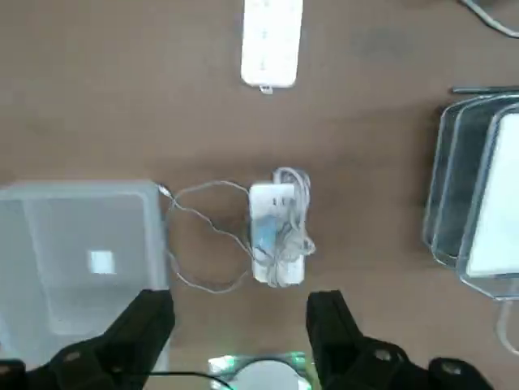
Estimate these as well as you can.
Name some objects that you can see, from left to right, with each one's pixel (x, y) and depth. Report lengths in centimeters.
1. translucent plastic bin: [75, 256], 54.3 cm
2. white power strip: [272, 28], 44.3 cm
3. white power strip: [278, 248], 51.5 cm
4. white cable: [293, 241], 51.0 cm
5. clear plastic container: [465, 125], 42.8 cm
6. clear plastic container: [488, 262], 42.9 cm
7. white cable: [504, 313], 68.2 cm

